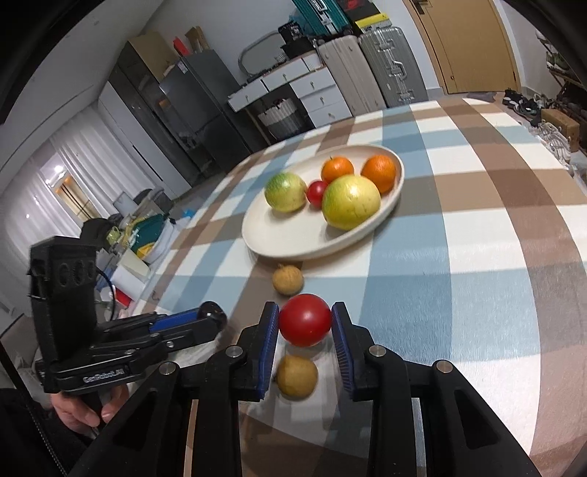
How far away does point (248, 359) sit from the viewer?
7.7 cm

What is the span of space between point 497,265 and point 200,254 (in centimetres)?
38.5

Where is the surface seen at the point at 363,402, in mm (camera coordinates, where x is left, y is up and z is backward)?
(-35, -89, -111)

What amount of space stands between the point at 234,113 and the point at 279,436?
250.7 cm

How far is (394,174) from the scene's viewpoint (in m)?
0.201

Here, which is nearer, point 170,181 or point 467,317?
point 467,317

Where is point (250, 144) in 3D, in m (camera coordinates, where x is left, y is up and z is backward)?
(0.569, 1.155, -2.136)

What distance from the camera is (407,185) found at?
0.713ft

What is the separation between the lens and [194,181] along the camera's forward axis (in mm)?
2868

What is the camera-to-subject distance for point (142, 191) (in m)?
1.779

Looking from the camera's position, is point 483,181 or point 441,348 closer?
point 441,348

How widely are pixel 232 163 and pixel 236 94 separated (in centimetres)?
84.6

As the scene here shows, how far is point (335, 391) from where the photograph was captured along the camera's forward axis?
12.4 centimetres

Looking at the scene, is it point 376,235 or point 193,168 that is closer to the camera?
point 376,235

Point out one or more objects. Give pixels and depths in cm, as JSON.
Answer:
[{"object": "table", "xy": [495, 257], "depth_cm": 12.2}]

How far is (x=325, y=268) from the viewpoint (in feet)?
0.649

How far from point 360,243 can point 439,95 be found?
2445mm

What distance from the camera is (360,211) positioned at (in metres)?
0.174
